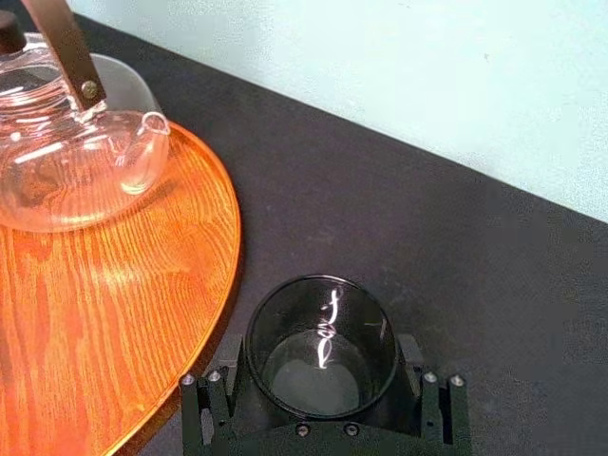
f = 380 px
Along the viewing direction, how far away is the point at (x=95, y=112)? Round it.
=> 23 centimeters.
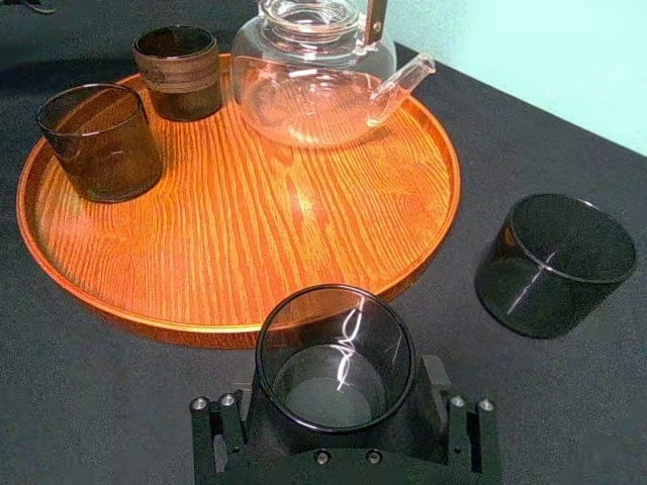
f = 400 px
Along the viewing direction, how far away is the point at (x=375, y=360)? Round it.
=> 20 centimeters.
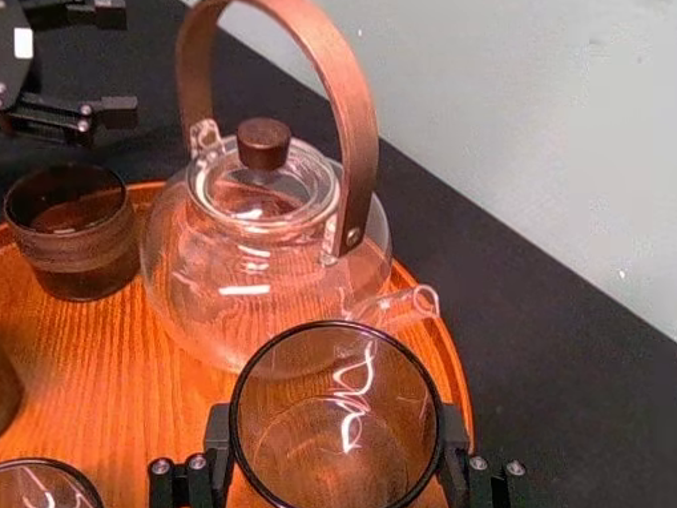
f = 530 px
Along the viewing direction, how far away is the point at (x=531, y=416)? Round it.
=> 30 centimeters.
